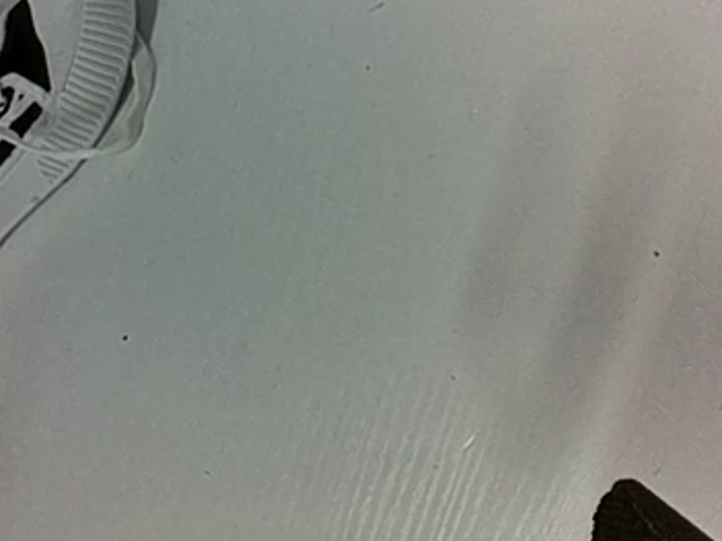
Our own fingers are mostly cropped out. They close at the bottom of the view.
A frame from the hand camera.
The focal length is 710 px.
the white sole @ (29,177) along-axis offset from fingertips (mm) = 250
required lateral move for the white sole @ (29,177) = left
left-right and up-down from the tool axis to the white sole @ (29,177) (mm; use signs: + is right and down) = [-136, 69]
